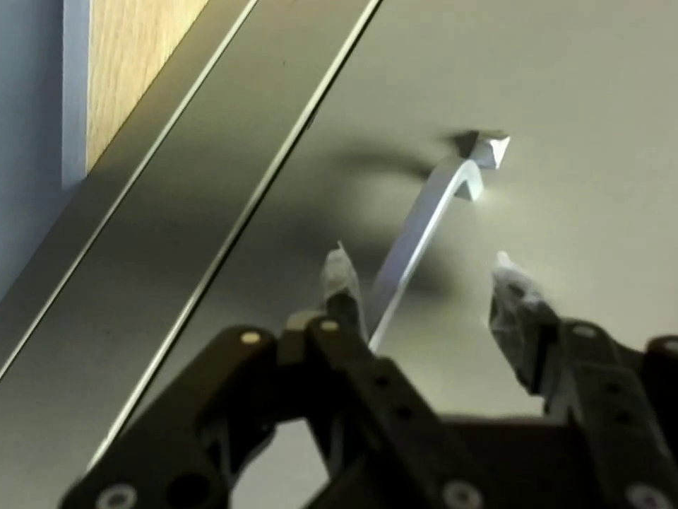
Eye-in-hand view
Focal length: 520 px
Compared with point (x=626, y=439), is point (x=257, y=201) farther from the camera?
Answer:
yep
I'd like the distance from the camera to point (x=381, y=220).
Answer:
about 9.0in
I want to know how far point (x=183, y=236) is from the camera.
Answer:
about 10.4in
Which has the lower depth value, point (x=619, y=338) or point (x=426, y=143)?
Answer:
point (x=619, y=338)
Depth of point (x=98, y=398) from the viewer?
Answer:
about 9.4in
Point (x=257, y=201) to point (x=98, y=398), how far?
Answer:
about 4.7in
What is the distance between point (x=626, y=439) and point (x=619, y=338), measured point to point?
Answer:
about 4.2in
